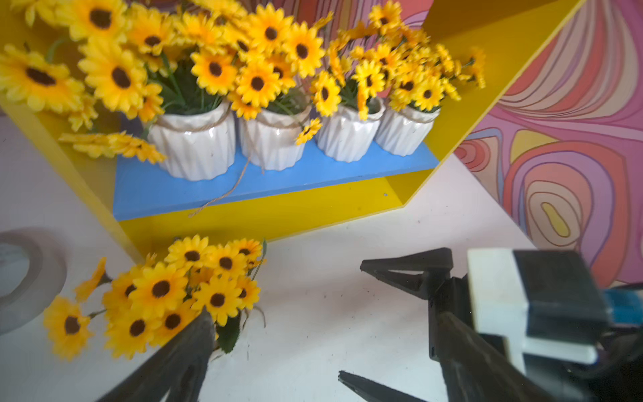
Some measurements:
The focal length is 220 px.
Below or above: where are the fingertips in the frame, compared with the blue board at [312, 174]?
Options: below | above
below
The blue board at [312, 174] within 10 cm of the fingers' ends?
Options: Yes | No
No
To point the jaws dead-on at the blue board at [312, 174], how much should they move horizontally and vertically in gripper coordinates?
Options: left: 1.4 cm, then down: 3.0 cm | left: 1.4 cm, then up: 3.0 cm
left: 1.4 cm, then down: 3.0 cm
